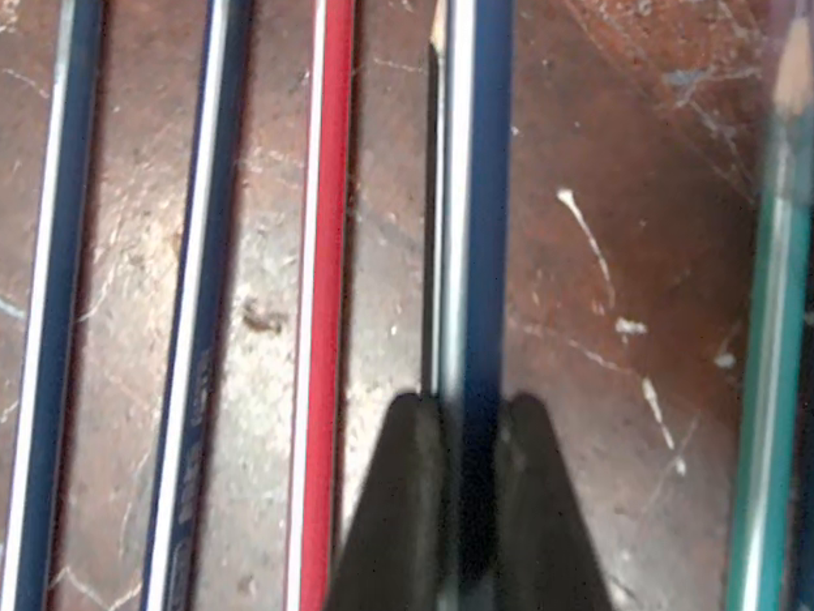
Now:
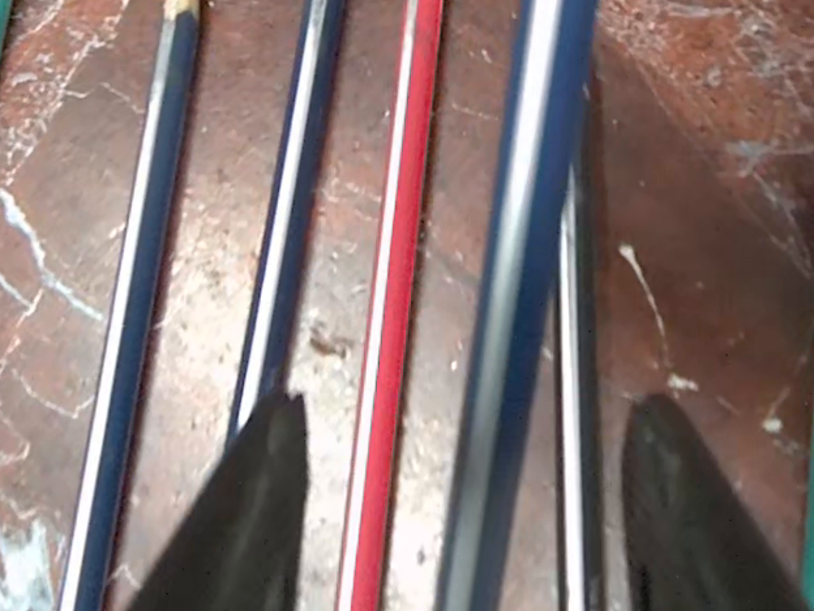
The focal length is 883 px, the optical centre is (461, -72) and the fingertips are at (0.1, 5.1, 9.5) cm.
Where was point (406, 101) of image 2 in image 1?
[324, 61]
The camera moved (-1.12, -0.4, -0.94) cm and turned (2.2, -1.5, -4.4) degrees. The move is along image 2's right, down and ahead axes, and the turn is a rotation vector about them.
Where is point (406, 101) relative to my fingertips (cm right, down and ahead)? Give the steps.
In image 1: (324, 61)
Lens distortion: small
Corrected for the turn = (324, 61) rotated by (-2.2, 1.5, 4.4) degrees = (336, 85)
Parallax in x = 336 - 406 = -70 px
Pixels from centre = 336 - 461 = -125 px
Depth = (focal length · move right - pixels from centre · move ahead) / parallax = (883 · (-1.12) - (-125) · (-0.94)) / (-70) = (-988.96 - 117.5) / (-70) = -1106.46 / (-70) = 15.8 cm
Right of the camera ≈ -1.0 cm
Down from the camera ≈ 2.9 cm
From the fingertips = (right, down, depth) - fingertips = (-1.0, 2.9, 15.8) - (0.1, 5.1, 9.5) = (-1.1, -2.2, 6.3) cm
If I closed now, would that point be between the fingertips? no
